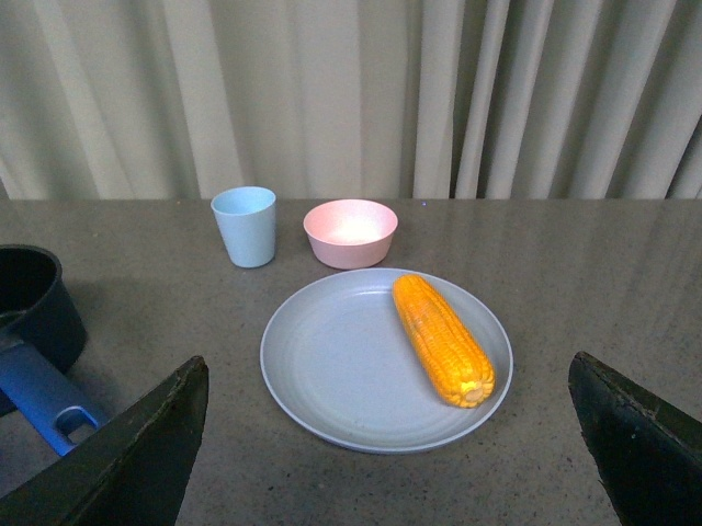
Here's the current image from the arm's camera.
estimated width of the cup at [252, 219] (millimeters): 65
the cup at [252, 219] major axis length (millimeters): 102
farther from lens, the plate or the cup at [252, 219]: cup
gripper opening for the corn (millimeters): 48
